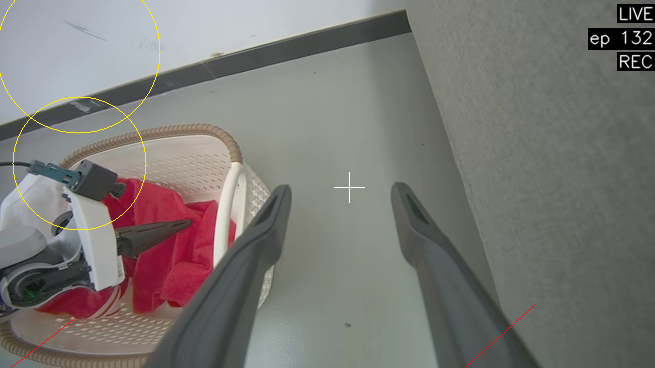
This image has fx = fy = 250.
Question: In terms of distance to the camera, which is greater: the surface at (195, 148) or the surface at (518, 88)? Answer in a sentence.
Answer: That's the surface at (195, 148).

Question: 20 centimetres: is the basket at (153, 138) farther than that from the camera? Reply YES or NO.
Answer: YES.

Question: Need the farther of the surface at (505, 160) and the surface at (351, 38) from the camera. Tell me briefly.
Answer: The surface at (351, 38), by depth.

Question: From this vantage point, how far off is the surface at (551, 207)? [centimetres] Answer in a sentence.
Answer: I'd say 11.2 centimetres.

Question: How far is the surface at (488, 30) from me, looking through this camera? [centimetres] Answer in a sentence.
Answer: It's roughly 13.9 centimetres from the lens.

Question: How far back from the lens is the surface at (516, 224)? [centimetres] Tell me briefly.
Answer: Maybe 14.3 centimetres.

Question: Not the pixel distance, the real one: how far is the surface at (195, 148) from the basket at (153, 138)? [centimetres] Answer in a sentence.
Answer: That's roughly 4.7 centimetres.

